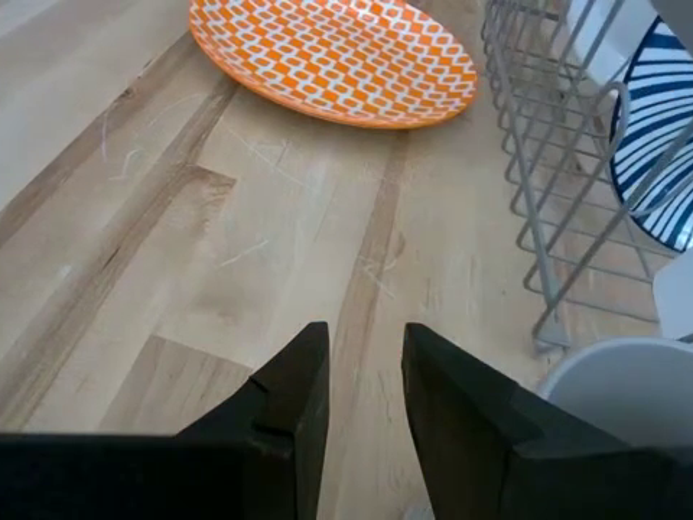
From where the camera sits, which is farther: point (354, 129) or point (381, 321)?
point (354, 129)

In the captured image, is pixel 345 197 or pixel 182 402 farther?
pixel 345 197

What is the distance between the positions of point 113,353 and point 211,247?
67 millimetres

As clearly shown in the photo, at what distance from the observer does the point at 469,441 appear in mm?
67

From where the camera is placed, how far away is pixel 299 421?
0.203 feet

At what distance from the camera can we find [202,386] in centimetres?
17.7

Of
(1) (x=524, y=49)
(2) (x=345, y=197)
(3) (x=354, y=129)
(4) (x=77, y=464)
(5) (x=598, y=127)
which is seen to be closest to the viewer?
(4) (x=77, y=464)

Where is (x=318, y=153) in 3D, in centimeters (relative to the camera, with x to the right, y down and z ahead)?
(-1.8, -6.4, 28.5)

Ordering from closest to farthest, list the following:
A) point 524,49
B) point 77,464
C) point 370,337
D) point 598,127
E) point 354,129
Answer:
point 77,464
point 370,337
point 354,129
point 598,127
point 524,49

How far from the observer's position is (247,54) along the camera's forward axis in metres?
0.323

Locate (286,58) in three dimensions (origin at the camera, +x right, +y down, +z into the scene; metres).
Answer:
(-0.043, -0.144, 0.332)

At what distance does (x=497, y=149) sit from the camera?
33.8 cm

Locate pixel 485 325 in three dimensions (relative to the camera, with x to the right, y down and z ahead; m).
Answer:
(0.067, 0.032, 0.233)

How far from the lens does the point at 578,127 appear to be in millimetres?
371

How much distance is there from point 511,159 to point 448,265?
0.408 ft

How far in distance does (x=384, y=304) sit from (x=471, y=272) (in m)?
0.058

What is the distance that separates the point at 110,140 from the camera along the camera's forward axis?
0.247m

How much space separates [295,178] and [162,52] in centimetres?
14.6

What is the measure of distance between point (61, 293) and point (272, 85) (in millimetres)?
189

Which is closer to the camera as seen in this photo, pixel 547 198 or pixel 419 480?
pixel 419 480

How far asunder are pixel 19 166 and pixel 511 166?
292mm

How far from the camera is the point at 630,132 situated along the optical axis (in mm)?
289

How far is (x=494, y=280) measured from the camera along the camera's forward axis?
0.832 feet
